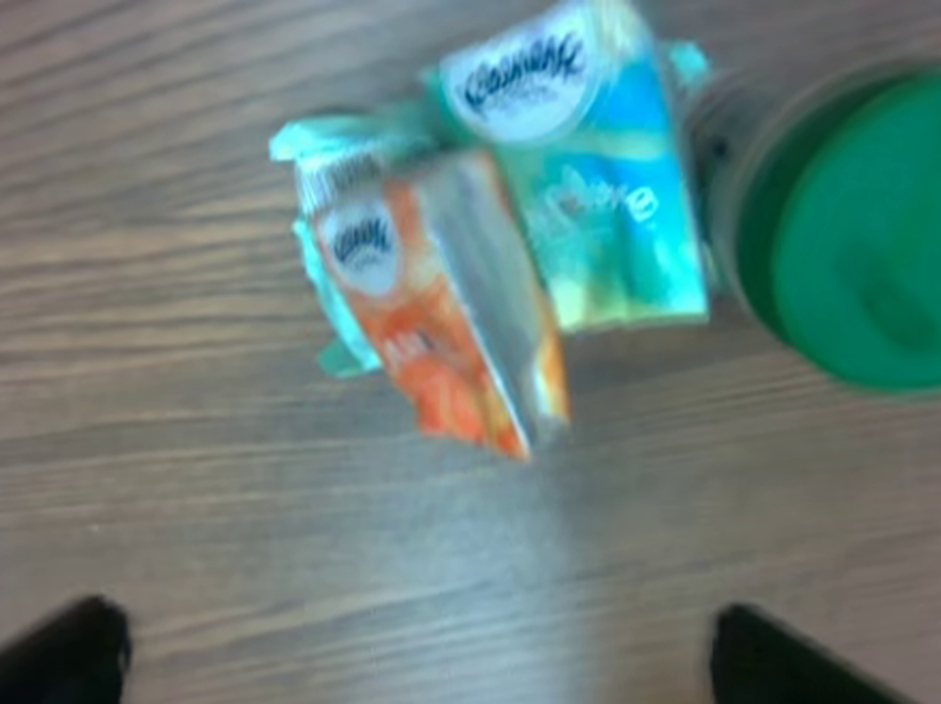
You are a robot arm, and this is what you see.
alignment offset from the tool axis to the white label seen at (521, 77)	0.018 meters to the right and 0.069 meters up
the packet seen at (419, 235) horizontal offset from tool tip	0.003 meters to the left
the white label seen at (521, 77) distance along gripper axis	0.089 meters
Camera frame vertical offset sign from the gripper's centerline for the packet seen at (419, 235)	Up
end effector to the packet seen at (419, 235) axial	0.079 meters
